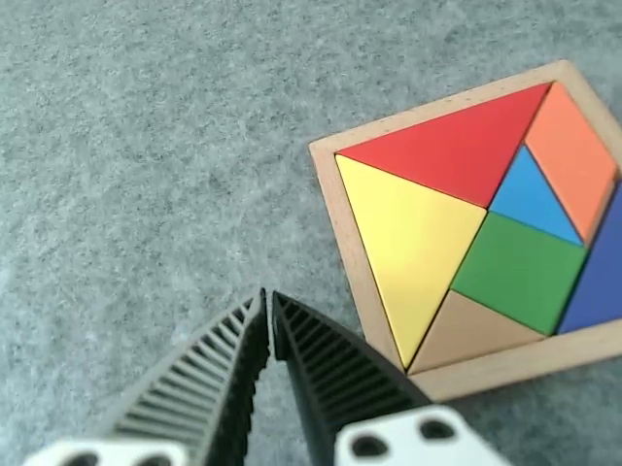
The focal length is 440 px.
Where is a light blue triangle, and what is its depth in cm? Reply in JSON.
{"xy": [526, 198], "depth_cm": 17.1}
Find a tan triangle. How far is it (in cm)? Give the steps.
Location: (467, 330)
Edges: (461, 296), (477, 357)
Apparent span = √((477 − 461)² + (357 − 296)²) = 63 px
Physical span ≈ 2.2 cm
Depth = focal length × physical span / apparent span = 440 × 2.2 / 63 = 15.4 cm
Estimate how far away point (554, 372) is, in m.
0.152
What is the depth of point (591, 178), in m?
0.169
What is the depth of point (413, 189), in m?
0.182
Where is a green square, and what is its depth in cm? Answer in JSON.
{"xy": [519, 271], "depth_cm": 15.9}
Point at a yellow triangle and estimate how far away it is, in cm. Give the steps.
Location: (418, 230)
Edges: (369, 262), (478, 226)
Apparent span = √((478 − 369)² + (262 − 226)²) = 115 px
Physical span ≈ 4.4 cm
Depth = focal length × physical span / apparent span = 440 × 4.4 / 115 = 16.8 cm
